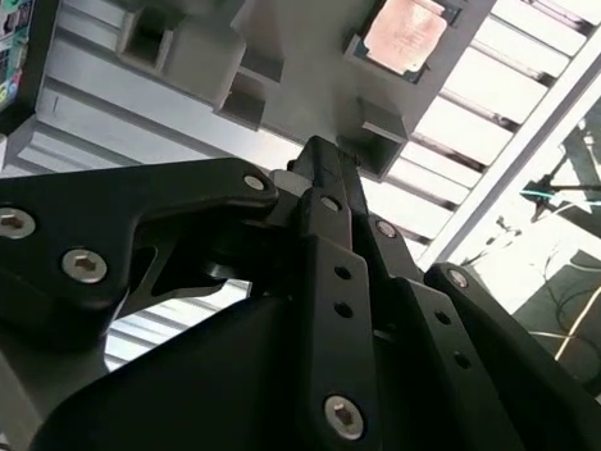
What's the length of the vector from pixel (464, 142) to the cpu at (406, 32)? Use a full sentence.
Pixel (464, 142) and the cpu at (406, 32) are 107 millimetres apart.
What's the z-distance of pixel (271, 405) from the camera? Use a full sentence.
Pixel (271, 405) lies at roughly 70 millimetres from the camera.
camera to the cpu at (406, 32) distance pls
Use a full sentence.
The cpu at (406, 32) has a depth from the camera of 316 millimetres.
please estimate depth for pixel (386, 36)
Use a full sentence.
Pixel (386, 36) lies at roughly 318 millimetres from the camera.
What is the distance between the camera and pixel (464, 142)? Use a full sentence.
The range from the camera to pixel (464, 142) is 384 millimetres.
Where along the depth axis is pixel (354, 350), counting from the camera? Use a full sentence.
The camera is separated from pixel (354, 350) by 77 millimetres.
